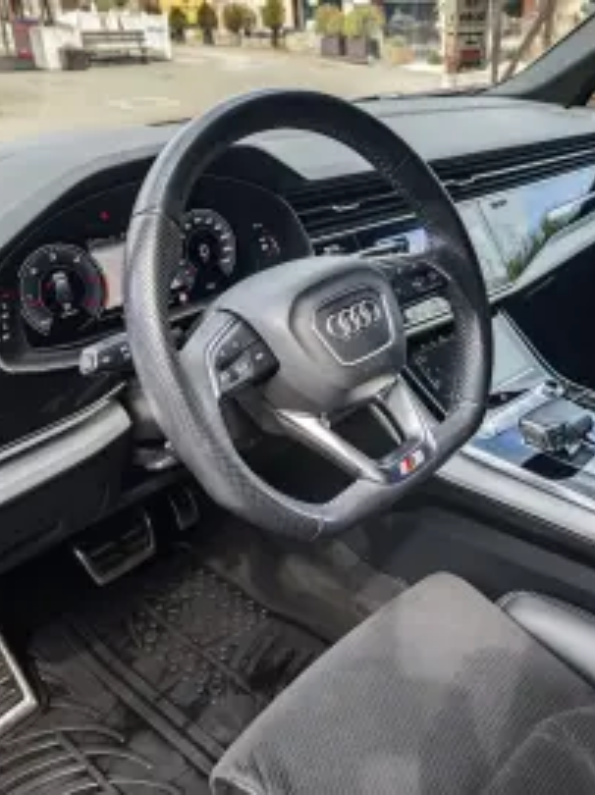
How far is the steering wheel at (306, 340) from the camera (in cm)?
61.2
